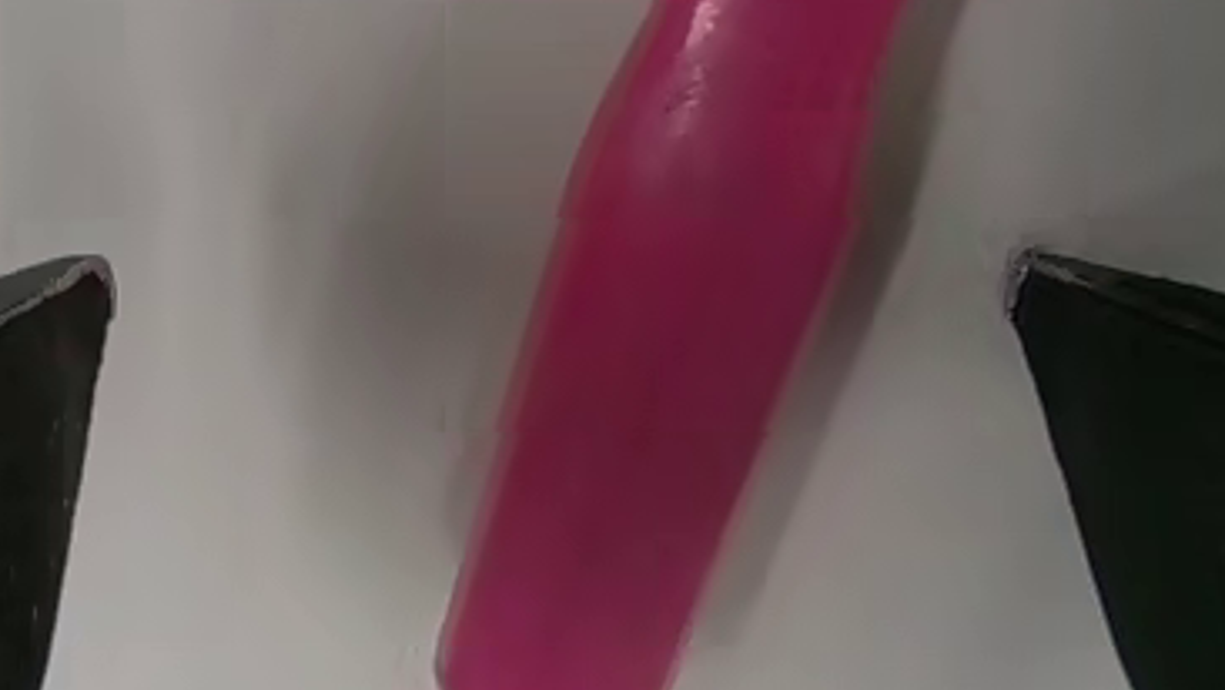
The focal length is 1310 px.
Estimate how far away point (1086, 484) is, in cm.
8.9
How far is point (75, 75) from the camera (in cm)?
12.0
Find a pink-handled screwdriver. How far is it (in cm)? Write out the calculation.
Position in the image: (707, 199)
Edges: (648, 15), (867, 97)
Size in the image = sqrt((867 - 648)^2 + (97 - 15)^2) = 234 px
Actual size: about 1.7 cm
Distance = focal length * actual size / size in the image = 1310 * 1.7 / 234 = 9.5 cm
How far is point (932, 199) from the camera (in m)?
0.11
